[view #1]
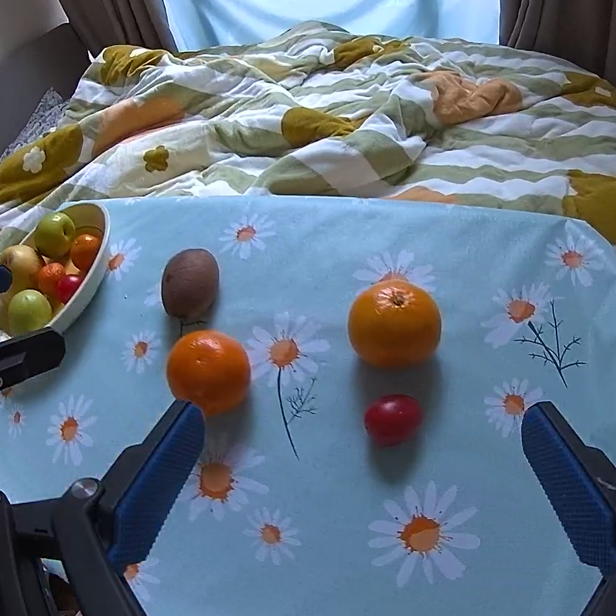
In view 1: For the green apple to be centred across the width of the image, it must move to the right.
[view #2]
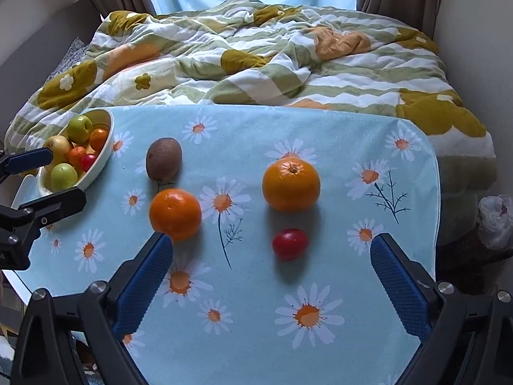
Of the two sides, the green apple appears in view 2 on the left.
